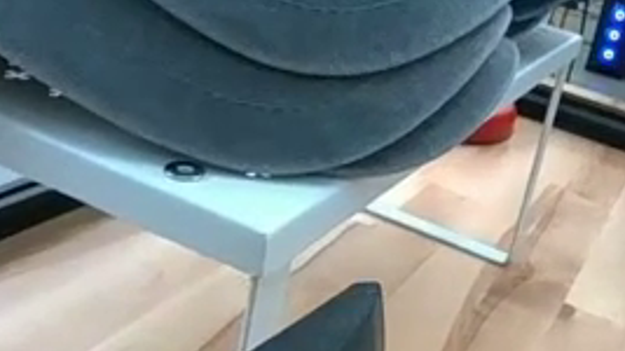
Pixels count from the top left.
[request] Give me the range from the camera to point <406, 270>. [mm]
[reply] 438 mm.
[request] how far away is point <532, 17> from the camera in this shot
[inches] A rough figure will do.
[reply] 13 in.
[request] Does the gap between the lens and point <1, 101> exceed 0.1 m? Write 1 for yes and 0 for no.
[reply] 1
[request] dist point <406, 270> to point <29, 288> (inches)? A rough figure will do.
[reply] 8 in.
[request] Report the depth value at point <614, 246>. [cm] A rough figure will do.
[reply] 49 cm.
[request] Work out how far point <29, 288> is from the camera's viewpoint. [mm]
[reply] 391 mm.
